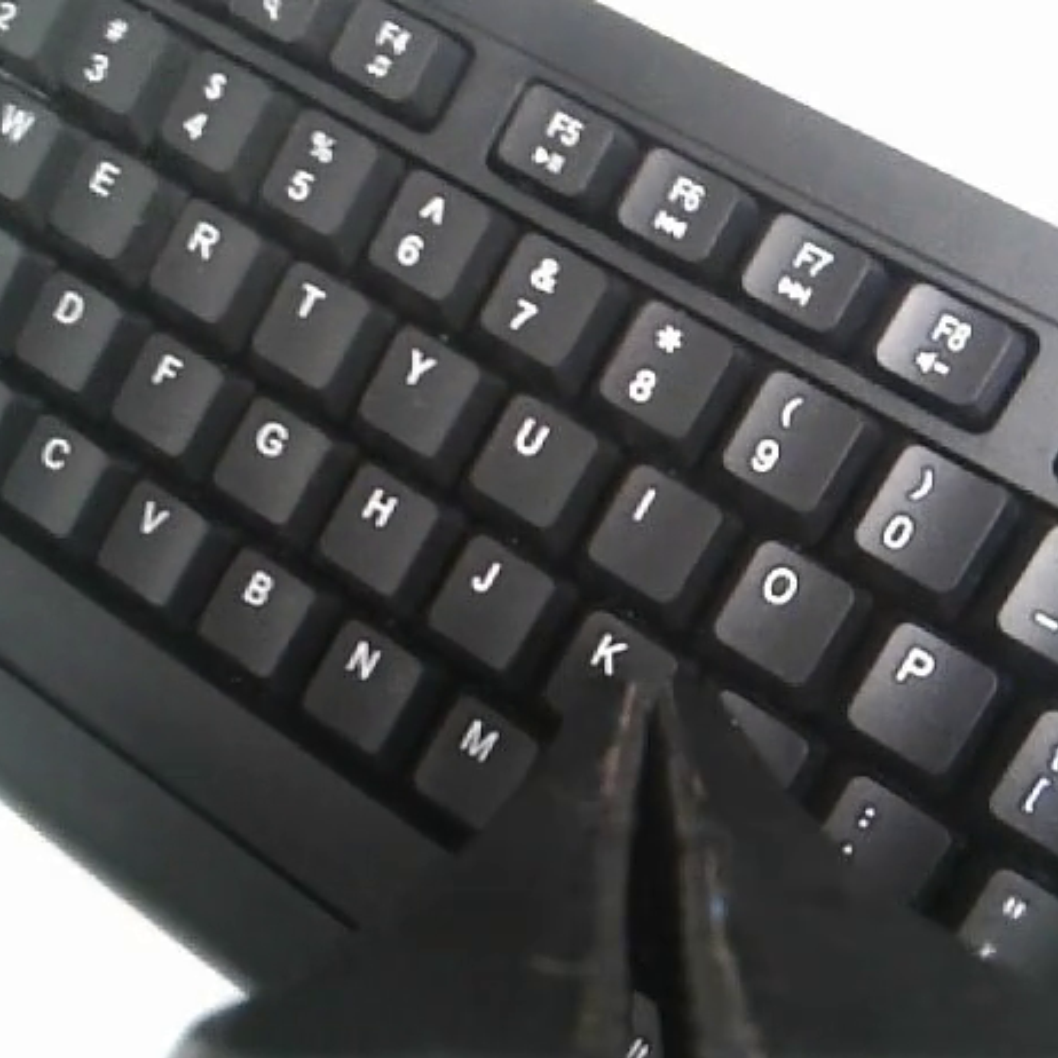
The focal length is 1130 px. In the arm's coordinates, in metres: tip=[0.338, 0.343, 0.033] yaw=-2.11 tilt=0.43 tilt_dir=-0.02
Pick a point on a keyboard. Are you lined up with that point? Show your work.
Keyboard: at (395, 372)
Going straight down, the gripper lands at: (686, 773)
Gap right in the picture ≈ -0.042 m
Gap up in the picture ≈ 0.052 m
Picture right, in the arm's axes = (cos(yaw), sin(yaw)) = (cos(-2.11), sin(-2.11)) = (-0.513, -0.858)
Picture up, in the arm's axes = (-sin(yaw), cos(yaw)) = (0.858, -0.513)
Move = gap right * picture right + gap up * picture up = -0.042 * (-0.513, -0.858) + 0.052 * (0.858, -0.513) = (0.066, 0.009) m
Goal = tip + move = (0.338, 0.343) + (0.066, 0.009) = (0.404, 0.352) m
Length of the move = sqrt(0.066^2 + 0.009^2) = 0.067 m
Lined up (within 0.02 m)? 0.067 >= 0.02, so no
